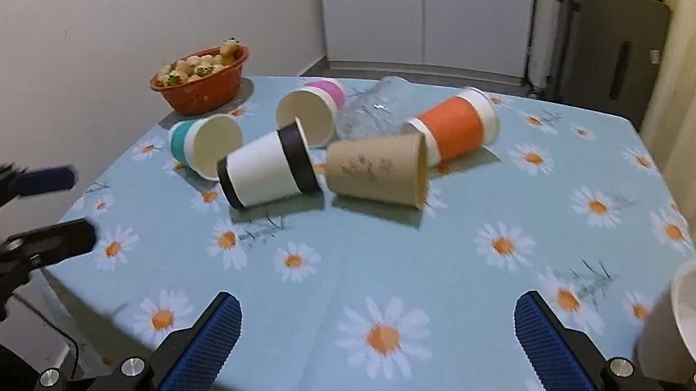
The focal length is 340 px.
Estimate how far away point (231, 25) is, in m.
0.98
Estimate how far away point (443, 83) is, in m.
1.59
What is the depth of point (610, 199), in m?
0.32
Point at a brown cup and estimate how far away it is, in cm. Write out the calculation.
Location: (374, 168)
Endpoints: (376, 137), (376, 200)
Apparent size = 200 - 137 = 63 px
Physical size ~ 5.7 cm
Distance from the camera = focal length * physical size / apparent size = 340 * 5.7 / 63 = 30.8 cm
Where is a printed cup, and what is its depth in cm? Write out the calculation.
Location: (272, 168)
Endpoints: (257, 139), (273, 200)
Apparent size = sqrt((273 - 257)**2 + (200 - 139)**2) = 63 px
Physical size ~ 6.1 cm
Distance from the camera = focal length * physical size / apparent size = 340 * 6.1 / 63 = 32.9 cm
